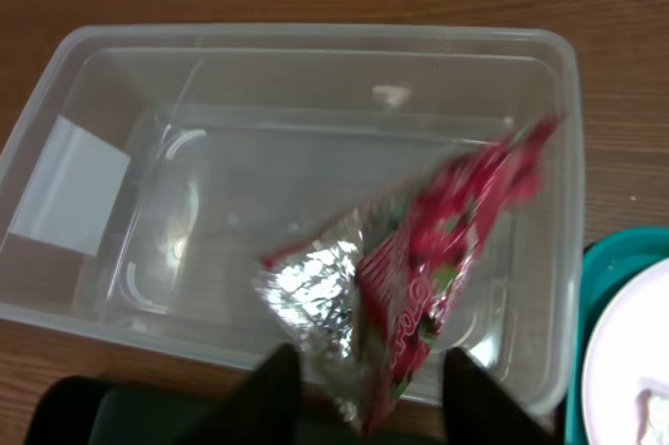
1. How big is the sideways gap from the hand to the teal tray near (636, 248), and which way (cm)? Reply in plain English.
Probably 16.7 centimeters to the right.
2. The teal tray near (636, 248) — how far ahead of the fingertips along the approach axis (cm)? Reply in plain English.
About 15.2 centimeters.
